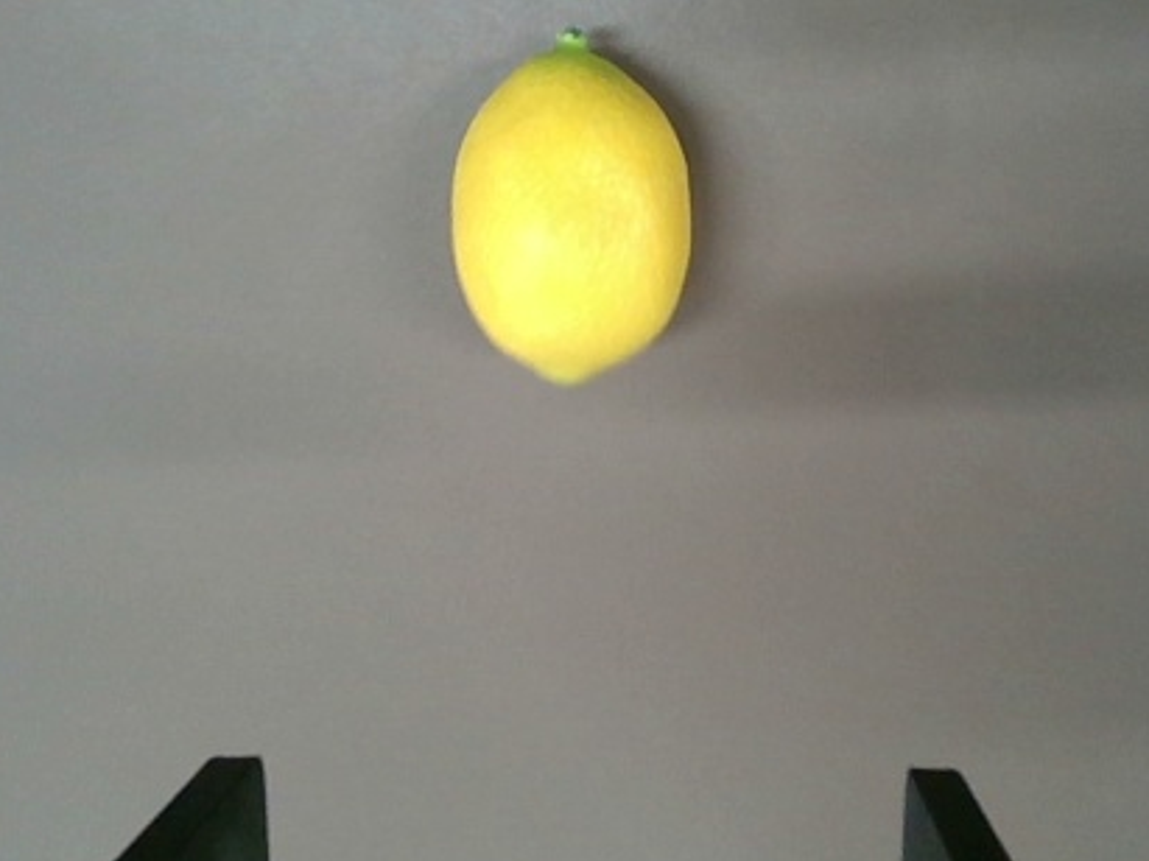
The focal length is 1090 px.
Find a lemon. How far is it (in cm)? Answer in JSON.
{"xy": [568, 174], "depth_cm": 28.1}
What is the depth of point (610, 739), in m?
0.402
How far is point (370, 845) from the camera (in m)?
0.434
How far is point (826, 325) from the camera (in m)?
0.340
